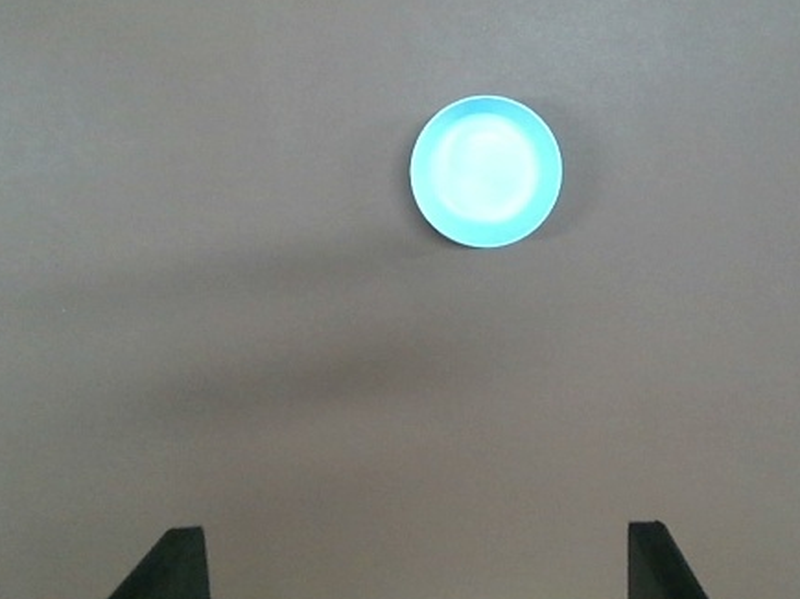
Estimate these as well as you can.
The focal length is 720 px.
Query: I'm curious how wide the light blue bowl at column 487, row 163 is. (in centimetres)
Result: It's about 12.2 centimetres across.
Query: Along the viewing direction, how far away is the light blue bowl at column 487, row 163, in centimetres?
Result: The depth is 60.1 centimetres.
